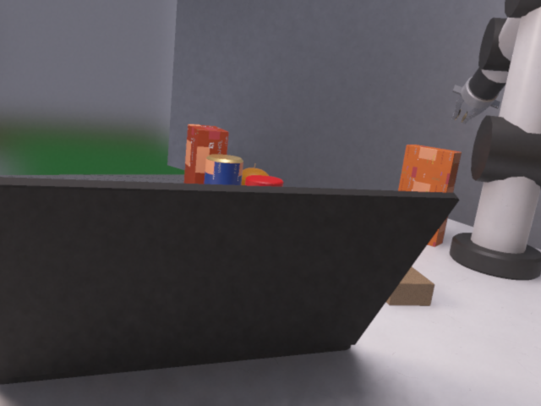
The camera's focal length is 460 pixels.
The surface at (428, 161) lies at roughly eighty-three centimetres from the camera.
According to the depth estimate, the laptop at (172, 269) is thirty-one centimetres from the camera.
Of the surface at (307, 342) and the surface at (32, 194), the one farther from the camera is the surface at (307, 342).
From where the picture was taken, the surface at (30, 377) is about thirty-six centimetres away.
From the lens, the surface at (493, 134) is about seventy centimetres away.
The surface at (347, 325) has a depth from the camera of forty-three centimetres.
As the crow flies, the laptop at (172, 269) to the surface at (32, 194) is ten centimetres.
